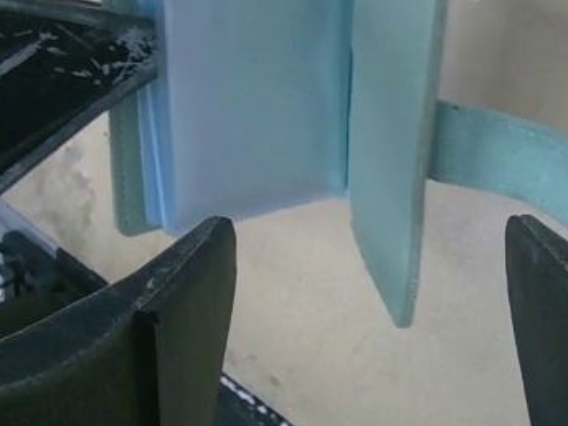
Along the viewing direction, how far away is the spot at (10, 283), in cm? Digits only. 57.8
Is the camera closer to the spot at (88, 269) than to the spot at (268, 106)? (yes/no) No.
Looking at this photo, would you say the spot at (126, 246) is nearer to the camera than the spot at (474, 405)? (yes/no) No.
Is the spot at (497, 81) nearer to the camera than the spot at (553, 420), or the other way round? spot at (553, 420)
